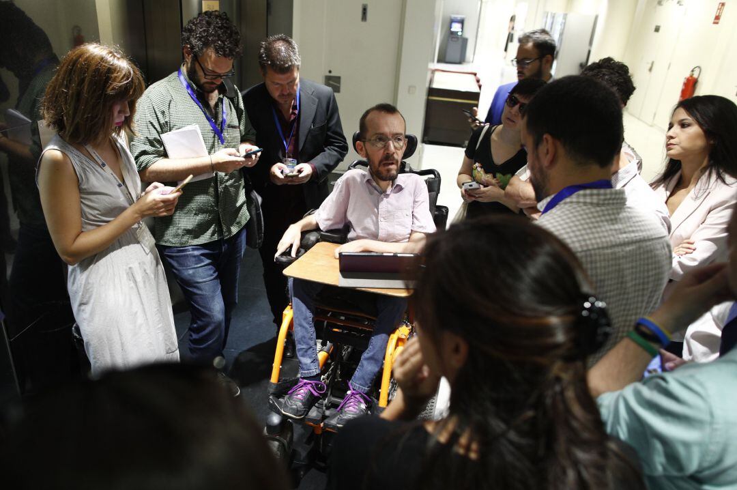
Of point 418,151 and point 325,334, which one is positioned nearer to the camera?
point 325,334

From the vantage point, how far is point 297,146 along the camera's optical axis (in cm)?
312

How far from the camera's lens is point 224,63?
2475 millimetres

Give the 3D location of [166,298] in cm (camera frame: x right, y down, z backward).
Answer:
(-91, 24, -222)

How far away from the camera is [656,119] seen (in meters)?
9.86

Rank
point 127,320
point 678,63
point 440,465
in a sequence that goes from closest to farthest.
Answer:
point 440,465 → point 127,320 → point 678,63

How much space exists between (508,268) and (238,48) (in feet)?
7.31

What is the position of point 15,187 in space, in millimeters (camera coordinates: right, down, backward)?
(-1655, -270, -2301)

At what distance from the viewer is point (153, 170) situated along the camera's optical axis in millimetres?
2381

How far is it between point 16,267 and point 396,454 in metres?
2.33

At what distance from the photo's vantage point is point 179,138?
2424 millimetres

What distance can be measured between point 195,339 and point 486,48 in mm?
16293

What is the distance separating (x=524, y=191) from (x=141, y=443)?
2.23 metres

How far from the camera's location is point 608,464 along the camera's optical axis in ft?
2.60

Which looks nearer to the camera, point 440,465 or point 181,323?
point 440,465

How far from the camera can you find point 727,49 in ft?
20.5

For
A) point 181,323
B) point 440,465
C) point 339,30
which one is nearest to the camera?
point 440,465

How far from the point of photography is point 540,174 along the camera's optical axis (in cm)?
155

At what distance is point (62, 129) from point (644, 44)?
40.8 ft

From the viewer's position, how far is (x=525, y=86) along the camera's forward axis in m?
2.72

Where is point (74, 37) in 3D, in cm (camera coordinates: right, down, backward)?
(-155, -109, -258)

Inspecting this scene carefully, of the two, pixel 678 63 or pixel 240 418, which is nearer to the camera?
pixel 240 418

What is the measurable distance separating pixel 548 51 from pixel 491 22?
14135mm
